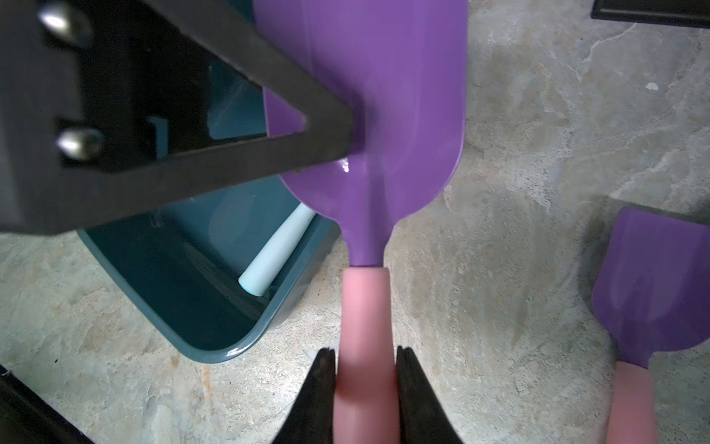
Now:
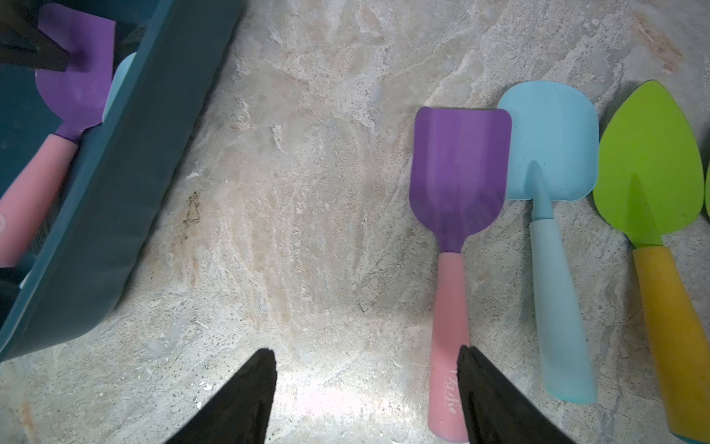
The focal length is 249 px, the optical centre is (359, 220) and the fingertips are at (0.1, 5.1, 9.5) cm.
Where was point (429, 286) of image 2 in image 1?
[597, 390]
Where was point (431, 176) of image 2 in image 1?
[617, 276]
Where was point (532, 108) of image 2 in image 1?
out of view
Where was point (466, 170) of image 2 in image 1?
[663, 281]
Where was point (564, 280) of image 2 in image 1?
out of view
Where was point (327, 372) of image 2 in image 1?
[472, 439]
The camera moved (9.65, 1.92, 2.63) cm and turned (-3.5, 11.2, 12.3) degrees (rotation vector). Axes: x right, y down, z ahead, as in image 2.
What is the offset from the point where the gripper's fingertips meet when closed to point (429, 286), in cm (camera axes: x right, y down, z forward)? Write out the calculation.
Match in image 1: (597, 390)
Lens distortion: small
With the camera's turn undone = (597, 390) rotated by (3.5, -11.2, -12.3) degrees = (535, 306)
Parallax in x = 535 − 429 = 106 px
Pixels from centre = 535 − 359 = 176 px
Depth = (focal length × move right − pixels from centre × move ahead) ÷ parallax = (249 × 9.65 − 176 × 2.63) ÷ 106 = (2402.85 − 462.88) ÷ 106 = 1939.97 ÷ 106 = 18.3 cm
Right of the camera ≈ 5.2 cm
Down from the camera ≈ 4.5 cm
Offset = (right, down, depth) − fingertips = (5.2, 4.5, 18.3) − (0.1, 5.1, 9.5) = (5.1, -0.6, 8.8) cm
Between the fingers? no
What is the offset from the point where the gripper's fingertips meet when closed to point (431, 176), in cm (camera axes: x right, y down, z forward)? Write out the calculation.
Match in image 1: (617, 276)
Lens distortion: small
With the camera's turn undone = (617, 276) rotated by (3.5, -11.2, -12.3) degrees = (535, 211)
Parallax in x = 535 − 431 = 104 px
Pixels from centre = 535 − 359 = 176 px
Depth = (focal length × move right − pixels from centre × move ahead) ÷ parallax = (249 × 9.65 − 176 × 2.63) ÷ 104 = (2402.85 − 462.88) ÷ 104 = 1939.97 ÷ 104 = 18.7 cm
Right of the camera ≈ 5.4 cm
Down from the camera ≈ -3.1 cm
Offset = (right, down, depth) − fingertips = (5.4, -3.1, 18.7) − (0.1, 5.1, 9.5) = (5.3, -8.2, 9.2) cm
Between the fingers? no
